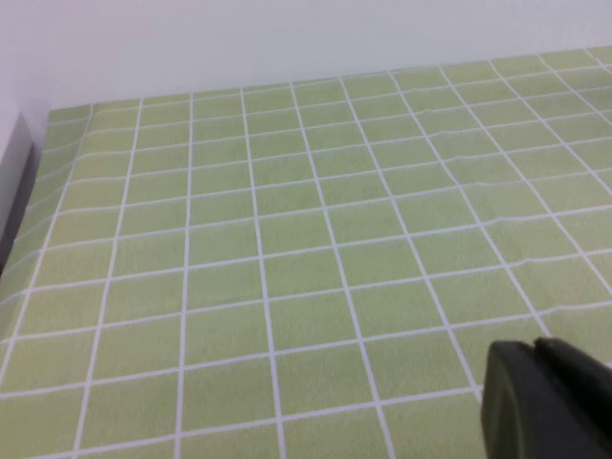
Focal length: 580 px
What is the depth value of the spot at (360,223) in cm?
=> Approximately 40.0 cm
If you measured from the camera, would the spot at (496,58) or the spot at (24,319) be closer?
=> The spot at (24,319)
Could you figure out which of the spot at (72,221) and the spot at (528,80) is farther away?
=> The spot at (528,80)
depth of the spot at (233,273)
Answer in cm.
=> Approximately 36.9 cm
